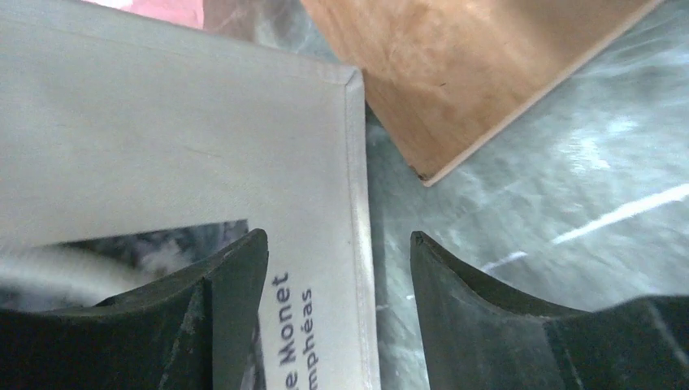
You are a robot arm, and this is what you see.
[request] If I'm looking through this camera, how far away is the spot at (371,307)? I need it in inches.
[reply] 9in
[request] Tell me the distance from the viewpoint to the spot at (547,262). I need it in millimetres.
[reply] 183mm
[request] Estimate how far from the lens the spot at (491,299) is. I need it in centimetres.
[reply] 8cm
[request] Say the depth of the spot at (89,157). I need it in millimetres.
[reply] 136mm
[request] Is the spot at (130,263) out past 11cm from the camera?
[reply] Yes
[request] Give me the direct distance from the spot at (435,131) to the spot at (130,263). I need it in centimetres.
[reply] 17cm
